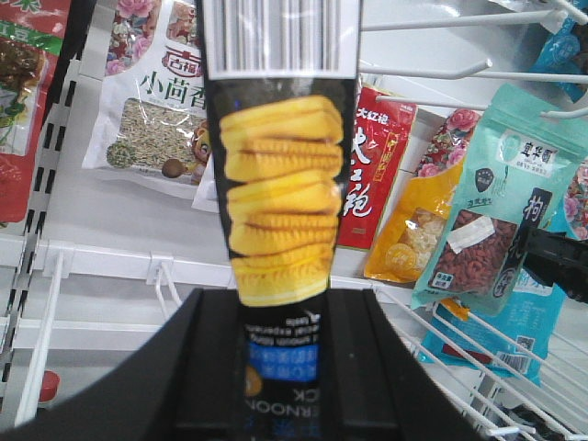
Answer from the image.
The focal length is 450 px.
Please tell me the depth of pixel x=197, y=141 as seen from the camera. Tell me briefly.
470 mm or so.
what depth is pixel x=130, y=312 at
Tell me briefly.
Depth: 564 mm.
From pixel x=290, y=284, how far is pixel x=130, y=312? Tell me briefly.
Approximately 522 mm.
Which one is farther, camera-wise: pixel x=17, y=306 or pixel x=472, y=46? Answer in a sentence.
That's pixel x=472, y=46.
